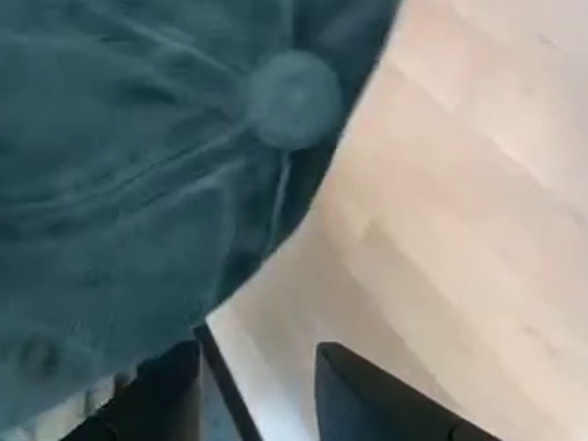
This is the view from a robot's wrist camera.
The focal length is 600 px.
| closer one (point (111, 438), point (353, 315)) | point (111, 438) |
| 3D dist point (353, 315) to point (111, 438) (millimetres) | 419 |
| distance between point (473, 232) and point (395, 70) (millimetres) | 131 |
| depth reading for point (384, 407) (millimetres) | 79 |
| viewer distance to point (473, 232) (millimetres) | 388 |
| distance from point (285, 344) to point (327, 294) (millimetres) | 80 |
| point (327, 294) z-depth (millimetres) | 499 |
